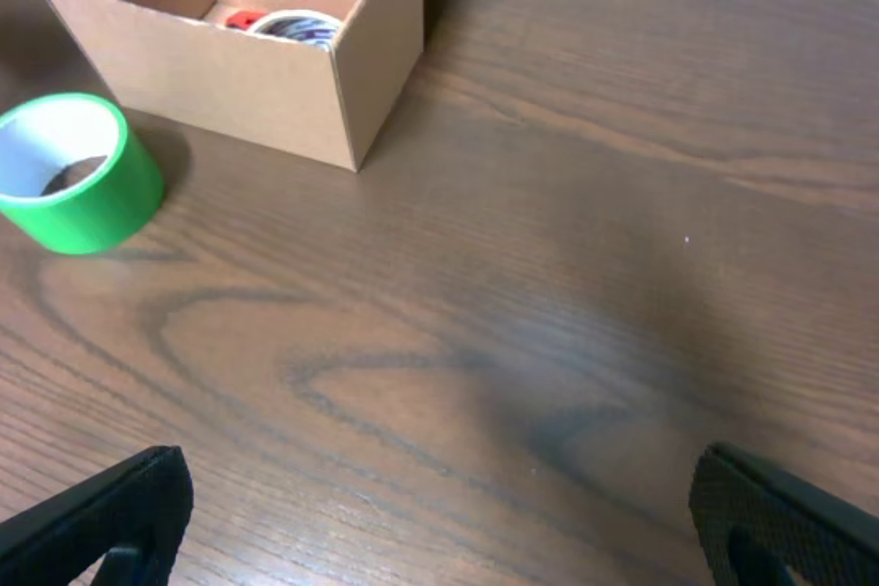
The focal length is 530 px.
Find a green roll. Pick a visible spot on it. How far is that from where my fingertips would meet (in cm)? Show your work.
Where the fingertips would meet: at (436, 484), depth ~ 9.5 cm
Green roll: at (69, 129), depth ~ 34.0 cm
Ahead = object depth - fingertip depth = 34.0 - 9.5 = 24.5 cm
Right of the fingertips ~ -23.9 cm
Down from the fingertips ~ -14.0 cm
Distance = sqrt(ahead**2 + right**2 + down**2) = sqrt(24.5**2 + (-23.9)**2 + (-14.0)**2) = 37.0 cm
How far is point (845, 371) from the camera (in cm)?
29.8
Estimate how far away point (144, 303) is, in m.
0.314
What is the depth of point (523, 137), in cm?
37.6
